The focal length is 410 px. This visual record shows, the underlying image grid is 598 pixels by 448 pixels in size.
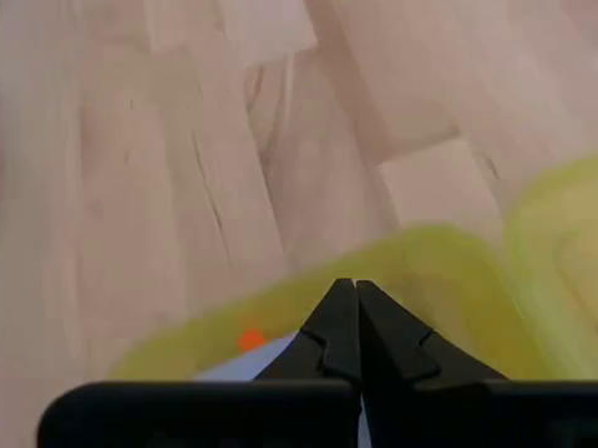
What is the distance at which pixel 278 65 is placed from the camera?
0.708 feet

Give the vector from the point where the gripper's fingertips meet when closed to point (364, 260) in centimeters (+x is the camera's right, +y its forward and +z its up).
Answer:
(1.2, 6.1, 0.4)

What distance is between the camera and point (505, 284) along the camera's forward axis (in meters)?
0.15

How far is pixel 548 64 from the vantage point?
0.606 ft

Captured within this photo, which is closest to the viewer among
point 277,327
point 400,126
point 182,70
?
point 277,327

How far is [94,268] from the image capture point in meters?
0.20

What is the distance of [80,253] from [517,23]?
24.4 centimetres

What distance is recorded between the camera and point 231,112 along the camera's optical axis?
8.30 inches

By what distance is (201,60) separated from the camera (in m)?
0.23

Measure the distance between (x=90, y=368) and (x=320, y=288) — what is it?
4.17 inches

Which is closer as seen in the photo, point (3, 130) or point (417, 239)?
point (417, 239)

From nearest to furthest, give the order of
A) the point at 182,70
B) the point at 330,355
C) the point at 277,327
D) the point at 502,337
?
the point at 330,355 → the point at 502,337 → the point at 277,327 → the point at 182,70

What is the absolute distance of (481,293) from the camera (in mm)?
154

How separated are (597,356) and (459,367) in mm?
116

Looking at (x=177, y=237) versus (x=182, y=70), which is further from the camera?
(x=182, y=70)

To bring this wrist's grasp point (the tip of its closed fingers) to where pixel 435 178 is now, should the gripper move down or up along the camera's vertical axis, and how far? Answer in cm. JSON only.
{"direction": "up", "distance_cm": 4.0}

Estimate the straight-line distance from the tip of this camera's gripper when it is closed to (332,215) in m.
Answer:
0.07

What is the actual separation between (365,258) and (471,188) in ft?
0.18

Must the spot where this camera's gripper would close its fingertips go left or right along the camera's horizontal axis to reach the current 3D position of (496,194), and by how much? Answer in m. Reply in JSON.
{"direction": "right", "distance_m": 0.068}

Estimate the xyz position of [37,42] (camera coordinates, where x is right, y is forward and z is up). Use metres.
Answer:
(-0.163, 0.259, 0.113)

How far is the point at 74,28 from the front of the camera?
0.846 feet

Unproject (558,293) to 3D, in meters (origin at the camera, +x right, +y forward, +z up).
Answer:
(0.100, 0.148, -0.027)

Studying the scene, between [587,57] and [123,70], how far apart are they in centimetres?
24.2

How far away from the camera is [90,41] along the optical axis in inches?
9.88

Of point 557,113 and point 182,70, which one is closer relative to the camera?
point 557,113

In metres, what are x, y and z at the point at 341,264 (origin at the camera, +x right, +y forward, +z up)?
(0.019, 0.171, -0.017)

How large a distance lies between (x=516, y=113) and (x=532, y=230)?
57 millimetres
